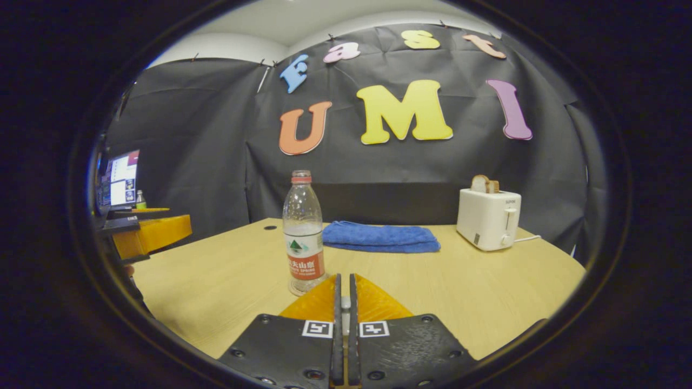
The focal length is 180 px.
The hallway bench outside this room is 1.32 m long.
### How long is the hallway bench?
The hallway bench is 1.32 m long.

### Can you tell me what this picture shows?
It shows a gripper in front of a table that holds a plastic bottle, a folded blue towel and a white toaster with bread in it.

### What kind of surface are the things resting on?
They are resting on a light wood-coloured table.

### Work out how far the white toaster at (489, 219) is from the camera's viewpoint. (in mm) Just the number.
311

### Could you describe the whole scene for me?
A fisheye view looks over a gripper with orange and black parts towards a light wooden table holding a bottle with a red cap, a blue towel and a white toaster with bread sticking out. Behind the table, black sheeting covers the wall and carries colourful letters reading "Fast UMI". Part of a lit screen and another orange and black object can be seen at the left.

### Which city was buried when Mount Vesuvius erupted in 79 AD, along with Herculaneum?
Pompeii was buried by that eruption.

